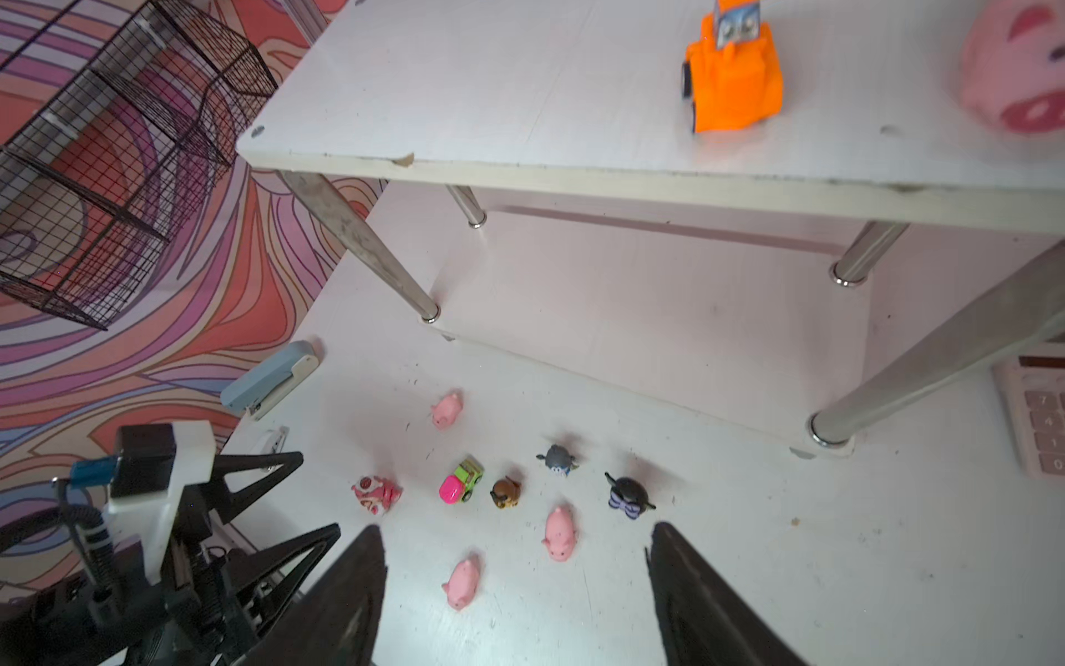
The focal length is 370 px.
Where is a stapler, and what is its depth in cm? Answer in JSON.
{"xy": [268, 382], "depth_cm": 61.7}
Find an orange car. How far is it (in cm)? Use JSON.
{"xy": [734, 79], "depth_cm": 13.5}
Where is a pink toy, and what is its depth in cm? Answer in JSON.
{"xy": [559, 537], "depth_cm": 40.8}
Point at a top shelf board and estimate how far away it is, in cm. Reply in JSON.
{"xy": [490, 93], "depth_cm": 22.5}
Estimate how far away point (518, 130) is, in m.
0.199
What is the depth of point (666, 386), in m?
0.399
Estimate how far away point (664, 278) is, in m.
0.452
